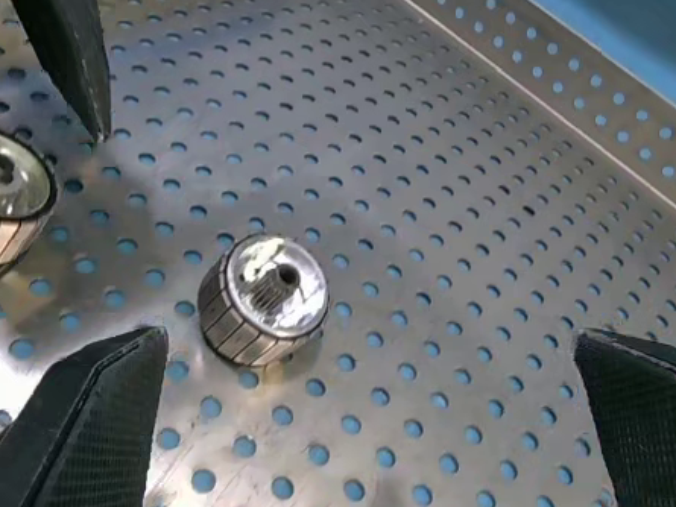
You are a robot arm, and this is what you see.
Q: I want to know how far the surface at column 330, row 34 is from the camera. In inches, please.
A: 12.8
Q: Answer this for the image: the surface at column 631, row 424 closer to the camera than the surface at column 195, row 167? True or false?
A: True
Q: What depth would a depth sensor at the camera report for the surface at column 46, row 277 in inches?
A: 7.0
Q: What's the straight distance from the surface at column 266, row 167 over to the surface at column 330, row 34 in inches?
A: 4.7
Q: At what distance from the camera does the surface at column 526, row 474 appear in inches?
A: 7.7
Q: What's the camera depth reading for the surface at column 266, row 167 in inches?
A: 9.6
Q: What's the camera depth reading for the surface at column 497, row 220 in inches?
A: 10.9
